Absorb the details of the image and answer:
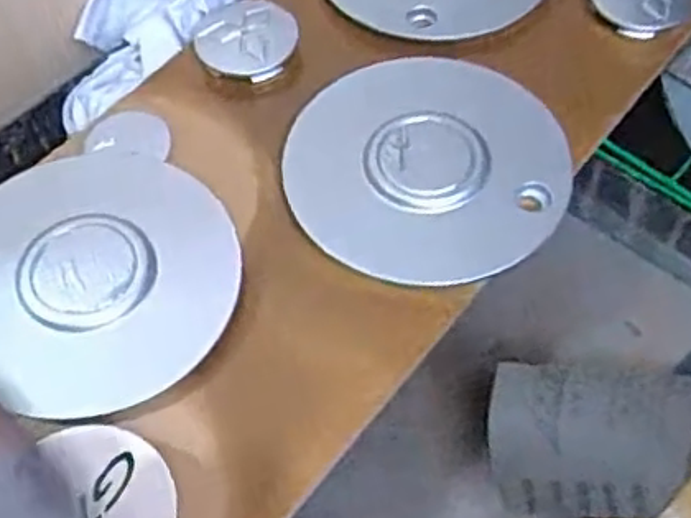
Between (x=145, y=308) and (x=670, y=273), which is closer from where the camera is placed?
(x=145, y=308)

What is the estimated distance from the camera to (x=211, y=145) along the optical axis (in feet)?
1.59

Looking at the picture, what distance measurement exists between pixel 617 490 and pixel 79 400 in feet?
0.80

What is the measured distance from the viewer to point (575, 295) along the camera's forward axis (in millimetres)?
494

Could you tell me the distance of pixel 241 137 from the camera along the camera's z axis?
49.3cm

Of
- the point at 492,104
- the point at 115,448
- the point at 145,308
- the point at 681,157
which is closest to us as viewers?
the point at 115,448

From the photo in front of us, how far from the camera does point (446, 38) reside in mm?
521

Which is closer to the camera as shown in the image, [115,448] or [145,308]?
[115,448]

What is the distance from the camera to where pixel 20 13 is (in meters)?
0.49

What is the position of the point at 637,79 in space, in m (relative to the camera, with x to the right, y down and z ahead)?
(0.163, -0.100, 0.513)

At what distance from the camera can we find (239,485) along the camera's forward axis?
15.41 inches

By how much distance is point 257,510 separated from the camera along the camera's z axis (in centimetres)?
38.4

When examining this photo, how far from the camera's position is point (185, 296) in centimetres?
42.1

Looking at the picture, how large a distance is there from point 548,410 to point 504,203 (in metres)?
0.10

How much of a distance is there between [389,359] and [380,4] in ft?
0.74

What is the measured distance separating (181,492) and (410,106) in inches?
9.02

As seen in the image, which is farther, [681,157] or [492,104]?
[681,157]

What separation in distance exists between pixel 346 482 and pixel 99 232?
0.17 metres

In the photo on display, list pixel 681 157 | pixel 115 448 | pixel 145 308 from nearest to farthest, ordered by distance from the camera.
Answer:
pixel 115 448 < pixel 145 308 < pixel 681 157

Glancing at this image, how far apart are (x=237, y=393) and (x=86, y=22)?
246mm

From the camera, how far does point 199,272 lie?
0.43m

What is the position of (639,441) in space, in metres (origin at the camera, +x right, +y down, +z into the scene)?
(0.137, 0.085, 0.430)

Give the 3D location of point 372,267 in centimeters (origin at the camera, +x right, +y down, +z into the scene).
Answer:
(1.3, 0.4, 43.7)
